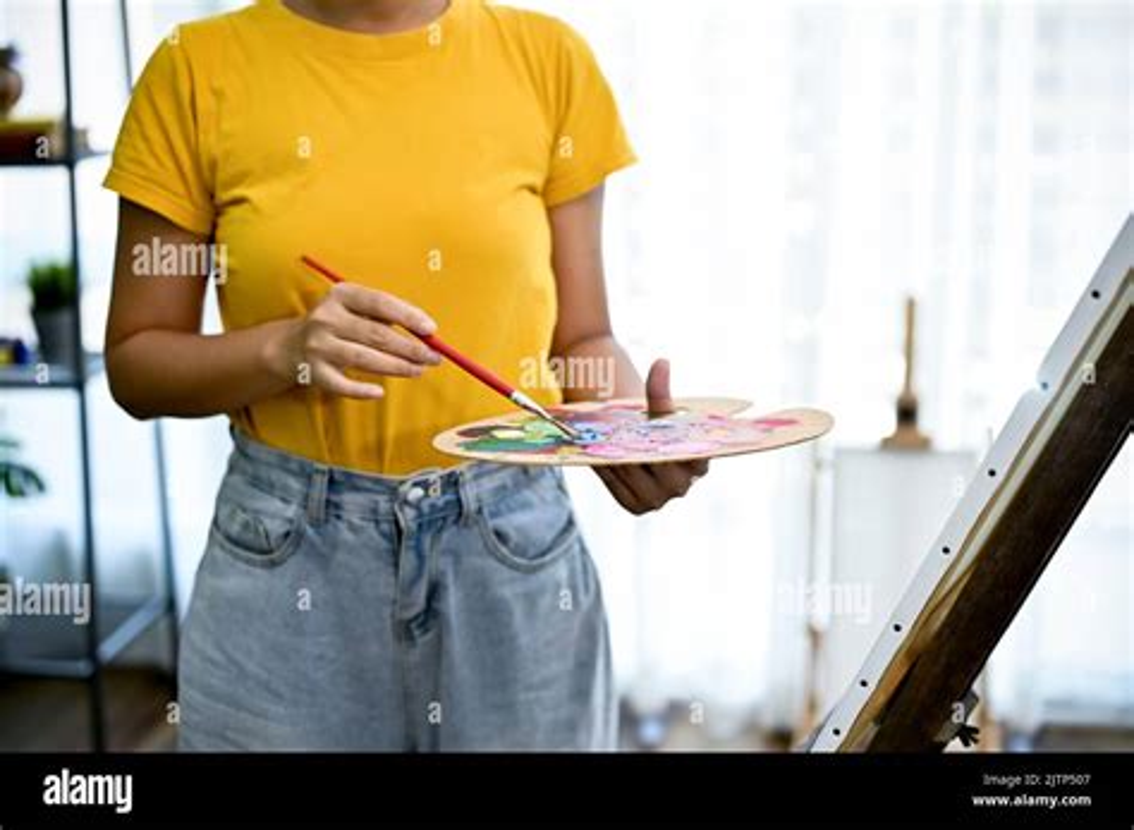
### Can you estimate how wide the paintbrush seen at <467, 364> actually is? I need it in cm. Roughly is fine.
Around 1 cm.

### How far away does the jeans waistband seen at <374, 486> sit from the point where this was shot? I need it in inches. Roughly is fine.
Around 85 in.

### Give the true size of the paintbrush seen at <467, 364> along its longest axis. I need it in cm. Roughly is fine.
Around 28 cm.

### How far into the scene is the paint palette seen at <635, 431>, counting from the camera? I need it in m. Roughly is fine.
Around 2.13 m.

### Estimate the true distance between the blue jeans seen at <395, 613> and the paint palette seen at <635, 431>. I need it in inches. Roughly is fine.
Around 11 in.

